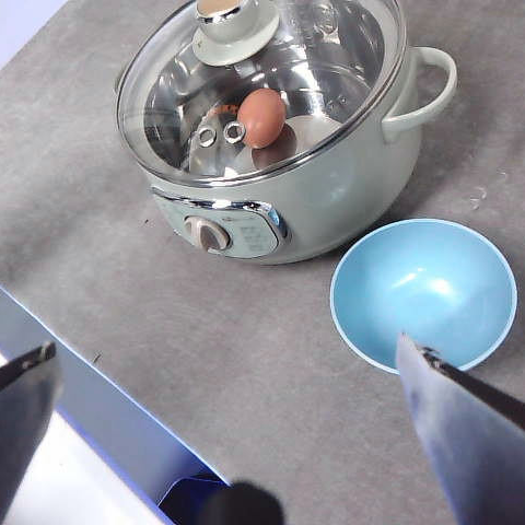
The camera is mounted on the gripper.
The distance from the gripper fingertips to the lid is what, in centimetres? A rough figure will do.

39

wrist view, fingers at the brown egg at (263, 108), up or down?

up

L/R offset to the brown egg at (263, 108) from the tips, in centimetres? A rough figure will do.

right: 3

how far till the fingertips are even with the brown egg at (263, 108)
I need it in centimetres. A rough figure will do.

34

